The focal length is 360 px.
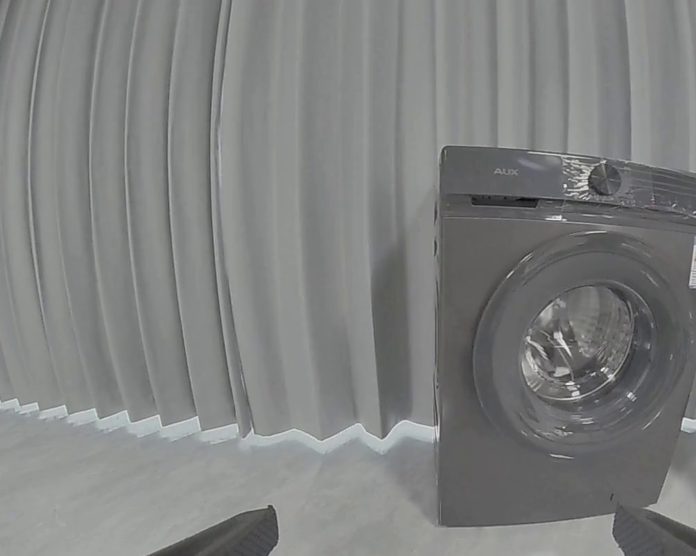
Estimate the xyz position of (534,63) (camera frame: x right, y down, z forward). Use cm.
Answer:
(55.6, -72.1, 98.6)

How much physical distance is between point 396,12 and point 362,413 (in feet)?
4.35

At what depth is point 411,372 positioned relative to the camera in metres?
1.16

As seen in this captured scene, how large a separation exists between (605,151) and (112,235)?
1.69m

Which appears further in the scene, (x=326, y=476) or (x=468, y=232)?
(x=326, y=476)

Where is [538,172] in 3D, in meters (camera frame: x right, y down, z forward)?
(0.325, -0.199, 0.574)

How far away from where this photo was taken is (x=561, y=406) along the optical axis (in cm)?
65.8

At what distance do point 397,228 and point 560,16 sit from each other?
0.88 m

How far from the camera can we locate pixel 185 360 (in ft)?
4.23

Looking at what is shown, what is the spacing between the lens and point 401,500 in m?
0.85

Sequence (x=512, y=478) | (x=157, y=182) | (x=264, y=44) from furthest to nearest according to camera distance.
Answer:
(x=157, y=182) → (x=264, y=44) → (x=512, y=478)

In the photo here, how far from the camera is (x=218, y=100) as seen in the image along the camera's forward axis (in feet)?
3.58

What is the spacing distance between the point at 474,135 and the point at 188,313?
3.573 feet

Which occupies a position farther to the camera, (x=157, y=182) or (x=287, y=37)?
(x=157, y=182)

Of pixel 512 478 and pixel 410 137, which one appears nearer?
pixel 512 478

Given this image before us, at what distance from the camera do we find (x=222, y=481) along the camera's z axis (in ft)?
3.29

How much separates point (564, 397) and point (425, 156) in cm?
78.7

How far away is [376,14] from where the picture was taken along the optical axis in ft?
3.23

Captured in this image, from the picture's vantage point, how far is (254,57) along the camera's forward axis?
42.55 inches

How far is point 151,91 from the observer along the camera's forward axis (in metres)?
1.16

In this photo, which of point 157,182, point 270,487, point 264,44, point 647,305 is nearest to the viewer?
point 647,305

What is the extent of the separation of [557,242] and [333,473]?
90.1 cm

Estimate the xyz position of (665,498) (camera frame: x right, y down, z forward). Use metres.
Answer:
(0.845, 0.597, 0.616)
